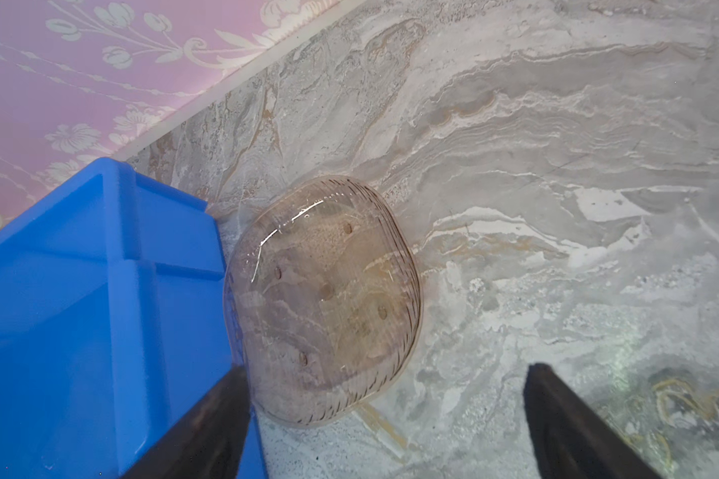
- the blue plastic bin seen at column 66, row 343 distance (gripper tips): 14.8 inches
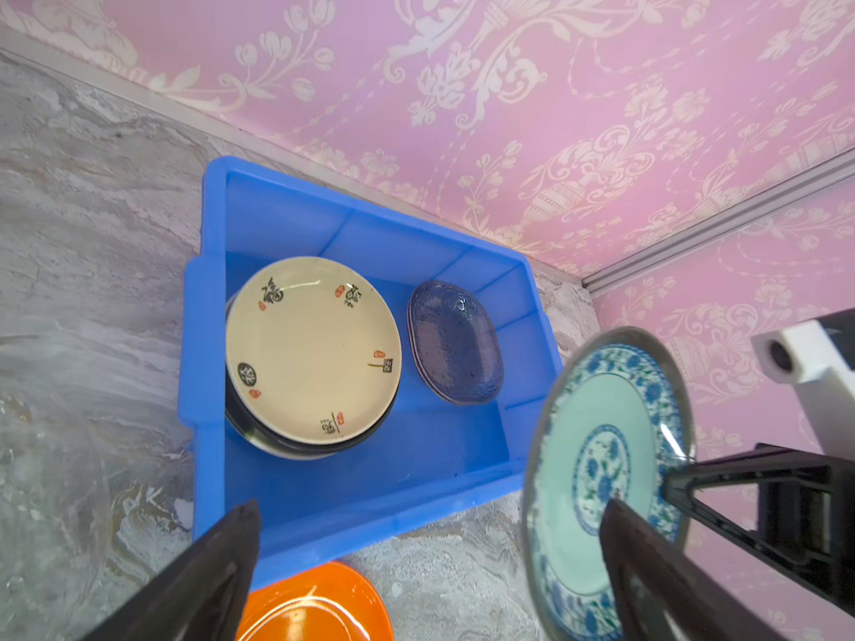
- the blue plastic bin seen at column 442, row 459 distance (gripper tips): 12.0 inches
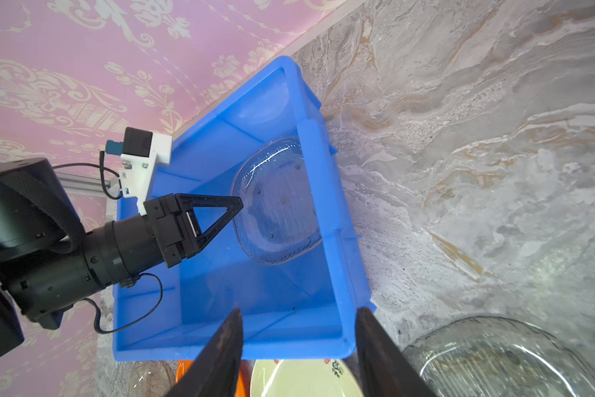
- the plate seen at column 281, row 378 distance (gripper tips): 9.4 inches
